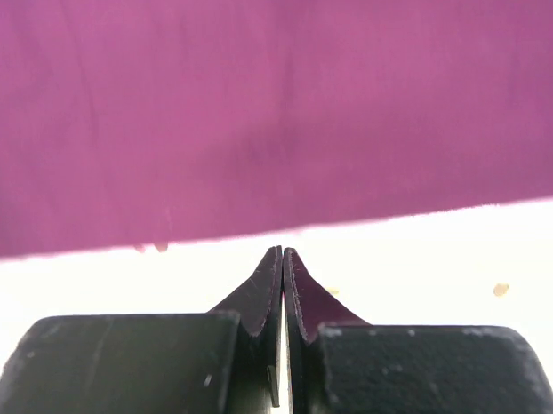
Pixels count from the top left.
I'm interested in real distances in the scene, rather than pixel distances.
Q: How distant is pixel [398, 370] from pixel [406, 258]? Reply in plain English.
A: 0.218 metres
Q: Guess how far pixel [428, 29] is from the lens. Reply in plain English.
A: Around 0.198 metres.
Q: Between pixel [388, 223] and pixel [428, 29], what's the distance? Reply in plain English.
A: My estimate is 0.118 metres.
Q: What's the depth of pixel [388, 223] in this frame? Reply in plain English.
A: The camera is 0.230 metres from pixel [388, 223].
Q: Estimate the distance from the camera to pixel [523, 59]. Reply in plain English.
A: It's about 0.192 metres away.
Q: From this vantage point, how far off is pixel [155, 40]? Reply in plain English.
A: I'd estimate 0.226 metres.
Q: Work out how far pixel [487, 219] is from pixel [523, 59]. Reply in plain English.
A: Around 0.094 metres, point to point.
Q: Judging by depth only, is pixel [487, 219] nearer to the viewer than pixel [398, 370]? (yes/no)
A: no
